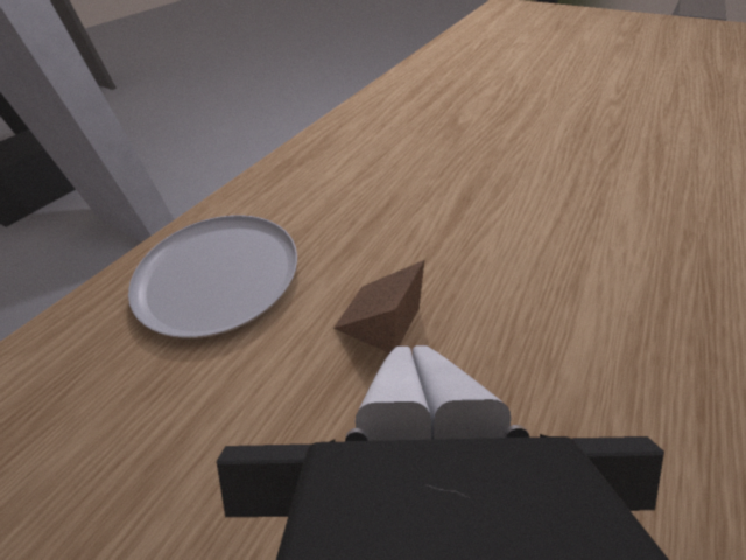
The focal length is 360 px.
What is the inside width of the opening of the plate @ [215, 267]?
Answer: About 16.0 cm
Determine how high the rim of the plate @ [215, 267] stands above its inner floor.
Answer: About 1.0 cm
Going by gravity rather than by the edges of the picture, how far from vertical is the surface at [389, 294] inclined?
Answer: About 43 degrees
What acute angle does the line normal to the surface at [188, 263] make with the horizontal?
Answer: About 90 degrees
